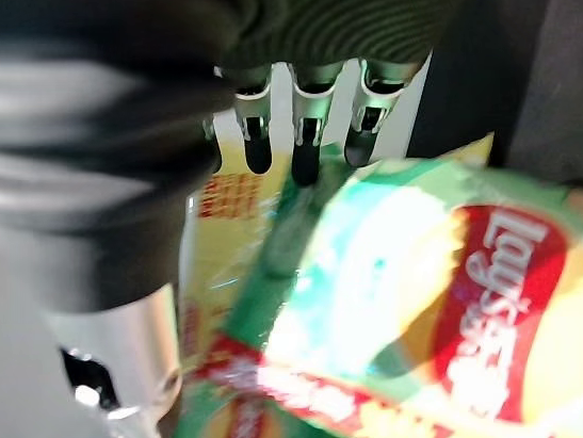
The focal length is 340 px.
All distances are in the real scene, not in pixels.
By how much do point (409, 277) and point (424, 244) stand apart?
1.4 cm

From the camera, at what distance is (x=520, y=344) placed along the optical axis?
4.59 inches

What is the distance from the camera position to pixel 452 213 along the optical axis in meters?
0.130

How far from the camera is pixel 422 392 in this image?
0.123 meters

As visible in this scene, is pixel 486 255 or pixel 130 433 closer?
pixel 130 433

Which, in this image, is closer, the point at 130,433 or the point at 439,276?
the point at 130,433

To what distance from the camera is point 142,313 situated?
6.6 centimetres

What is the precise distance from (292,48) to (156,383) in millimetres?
82

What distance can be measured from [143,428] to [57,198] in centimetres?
6.5

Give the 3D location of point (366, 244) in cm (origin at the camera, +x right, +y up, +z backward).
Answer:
(3.0, -1.1, -14.1)

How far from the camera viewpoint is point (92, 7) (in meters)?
0.039

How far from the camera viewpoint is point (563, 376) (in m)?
0.111

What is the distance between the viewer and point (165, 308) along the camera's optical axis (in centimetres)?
7.1

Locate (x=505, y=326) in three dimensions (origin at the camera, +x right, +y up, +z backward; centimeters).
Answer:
(7.2, -3.7, -11.9)

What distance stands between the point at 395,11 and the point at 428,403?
0.121m

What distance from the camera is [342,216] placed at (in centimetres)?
14.8

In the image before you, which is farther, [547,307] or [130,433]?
[547,307]

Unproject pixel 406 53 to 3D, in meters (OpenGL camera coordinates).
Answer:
(0.028, 0.041, -0.092)

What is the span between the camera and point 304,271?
149 millimetres

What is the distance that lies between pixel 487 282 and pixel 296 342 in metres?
0.075

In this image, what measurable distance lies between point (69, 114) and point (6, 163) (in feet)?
0.048
